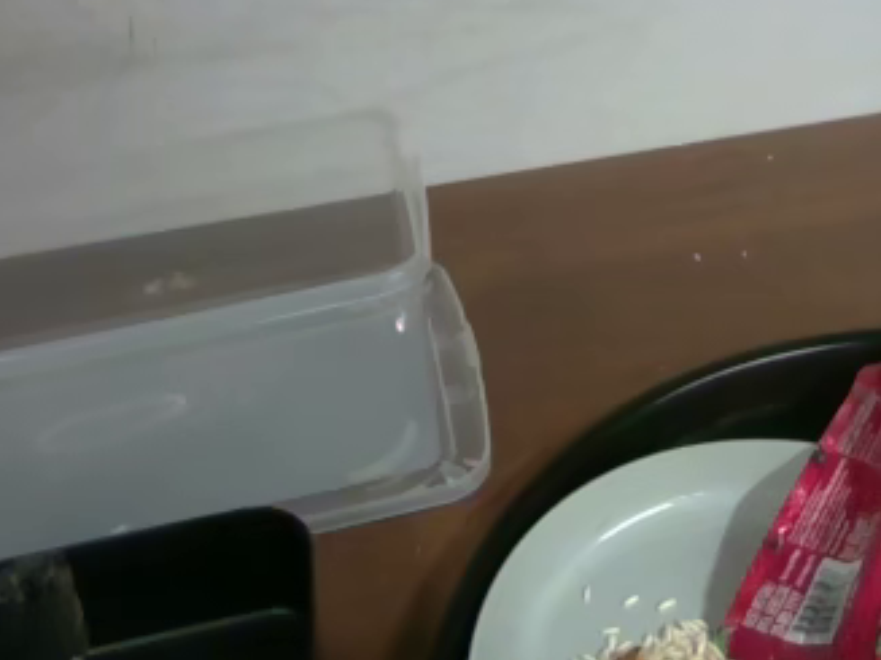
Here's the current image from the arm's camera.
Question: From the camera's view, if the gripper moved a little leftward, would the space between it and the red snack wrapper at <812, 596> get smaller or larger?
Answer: larger

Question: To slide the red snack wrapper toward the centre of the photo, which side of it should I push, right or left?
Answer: right

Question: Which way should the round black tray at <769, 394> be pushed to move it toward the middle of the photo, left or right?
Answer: left

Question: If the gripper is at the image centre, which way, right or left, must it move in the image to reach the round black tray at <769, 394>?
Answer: right

